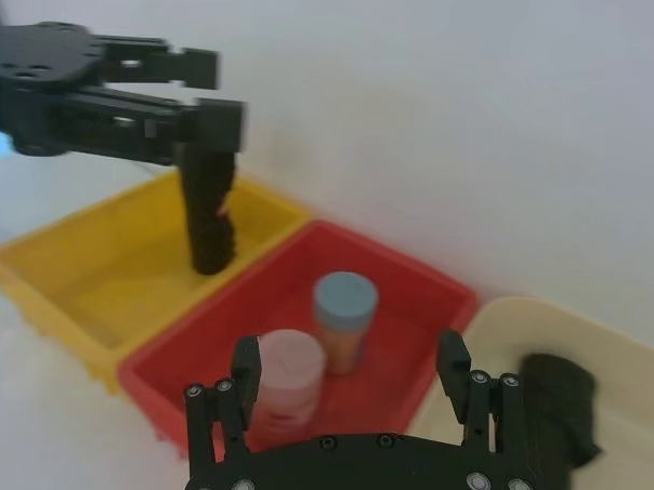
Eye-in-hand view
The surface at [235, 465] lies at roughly 0.11 metres from the camera.
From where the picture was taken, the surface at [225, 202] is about 0.42 metres away.
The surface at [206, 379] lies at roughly 0.35 metres from the camera.
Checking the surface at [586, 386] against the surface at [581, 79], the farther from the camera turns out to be the surface at [586, 386].
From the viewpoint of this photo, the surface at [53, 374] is 0.35 metres away.
